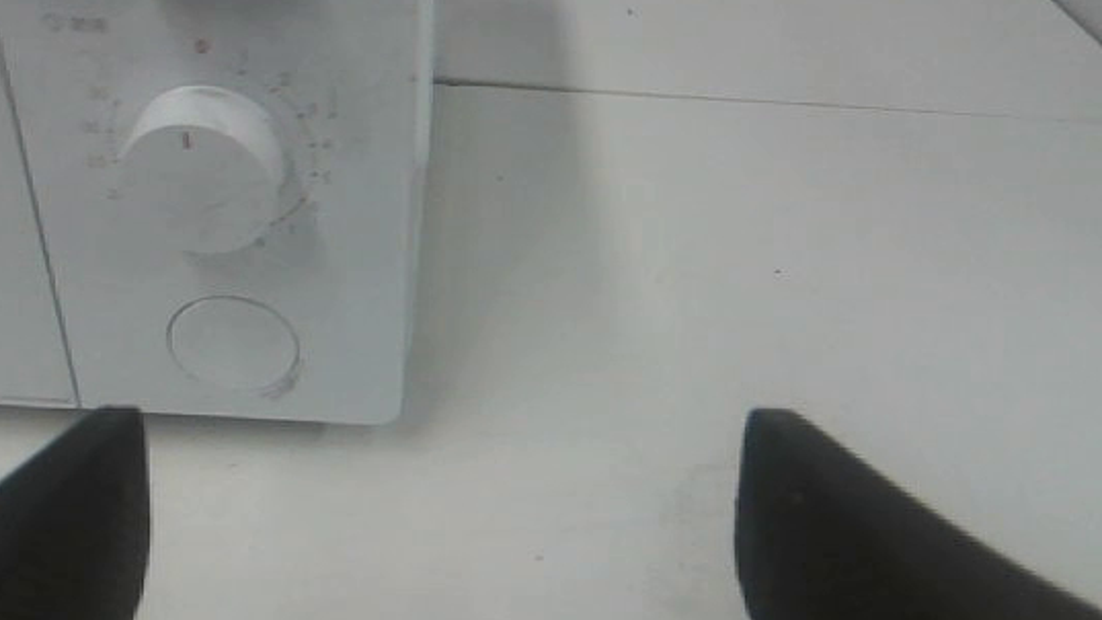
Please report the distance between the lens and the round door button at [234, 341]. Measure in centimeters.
Approx. 28.0 centimeters

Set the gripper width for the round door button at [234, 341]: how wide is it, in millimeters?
Approx. 35 millimeters

